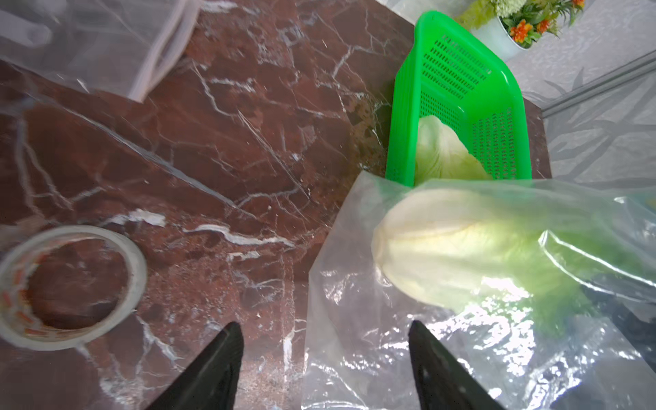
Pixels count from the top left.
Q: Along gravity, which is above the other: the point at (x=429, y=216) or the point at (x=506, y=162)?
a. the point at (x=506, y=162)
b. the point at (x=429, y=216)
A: b
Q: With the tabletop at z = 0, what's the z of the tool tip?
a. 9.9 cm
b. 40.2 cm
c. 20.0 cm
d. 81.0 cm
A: c
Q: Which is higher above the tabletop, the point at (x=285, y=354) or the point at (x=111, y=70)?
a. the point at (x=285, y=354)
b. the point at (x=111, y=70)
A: b
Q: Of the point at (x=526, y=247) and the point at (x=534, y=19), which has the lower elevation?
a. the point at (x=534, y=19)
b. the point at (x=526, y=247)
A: a
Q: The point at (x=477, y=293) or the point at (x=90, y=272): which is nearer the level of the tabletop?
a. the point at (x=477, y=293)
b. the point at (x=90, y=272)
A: b
